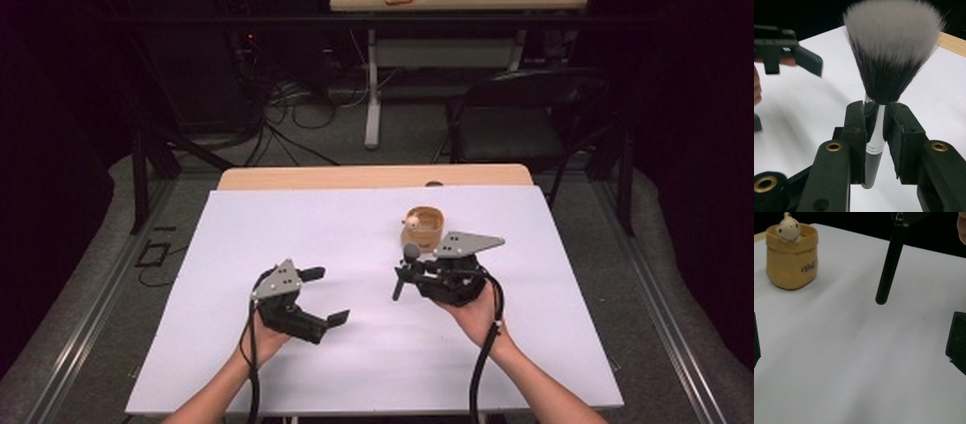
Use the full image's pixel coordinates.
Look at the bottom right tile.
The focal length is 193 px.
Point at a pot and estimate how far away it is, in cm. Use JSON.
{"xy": [790, 257], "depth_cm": 26.6}
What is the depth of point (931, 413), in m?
0.172
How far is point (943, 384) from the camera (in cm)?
19.5
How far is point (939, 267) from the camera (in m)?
0.413
